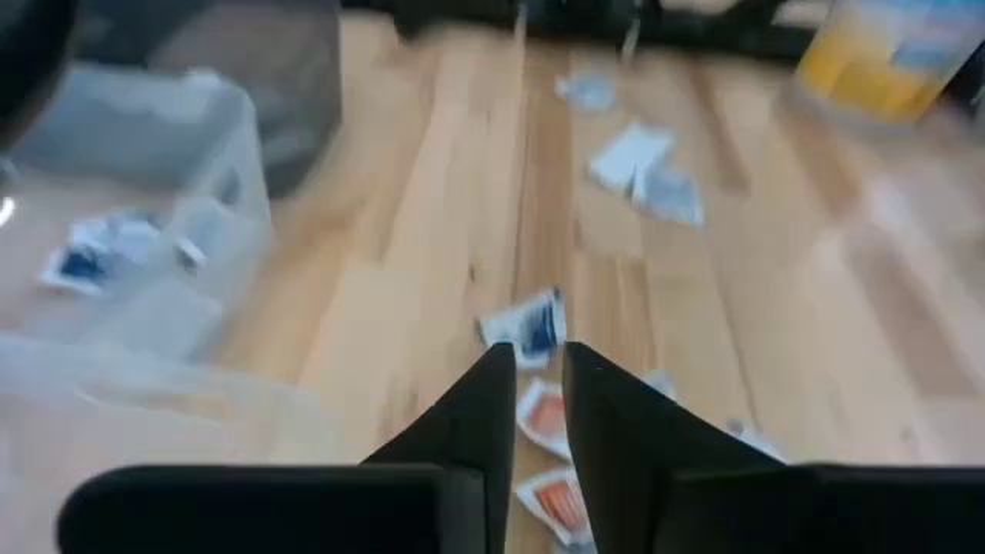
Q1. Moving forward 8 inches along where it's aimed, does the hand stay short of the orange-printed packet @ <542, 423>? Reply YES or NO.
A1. NO.

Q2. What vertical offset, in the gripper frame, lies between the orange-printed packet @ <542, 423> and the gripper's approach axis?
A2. Down 3.3 inches.

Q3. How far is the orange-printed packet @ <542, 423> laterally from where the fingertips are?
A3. Right 0.4 inches.

